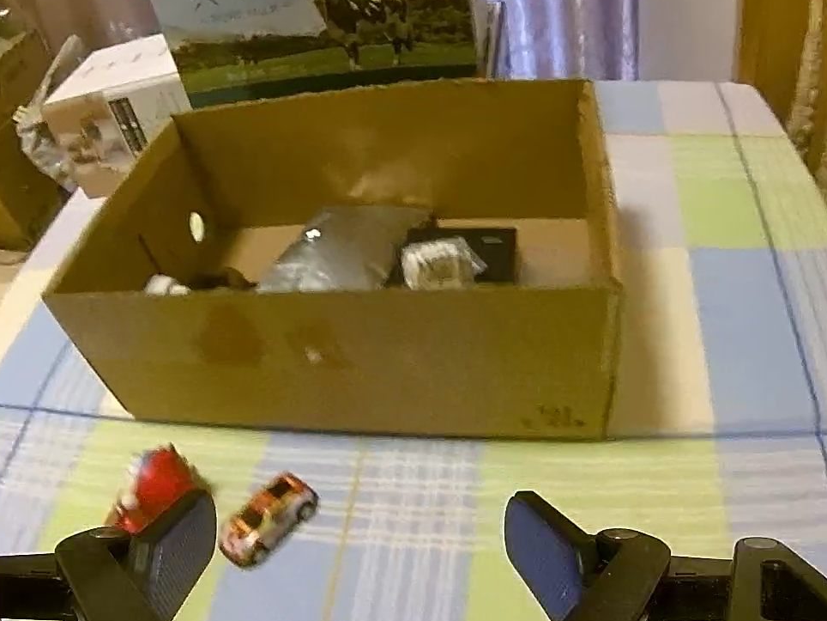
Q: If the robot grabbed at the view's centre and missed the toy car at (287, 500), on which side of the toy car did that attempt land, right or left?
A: right
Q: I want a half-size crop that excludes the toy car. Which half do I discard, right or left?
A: left
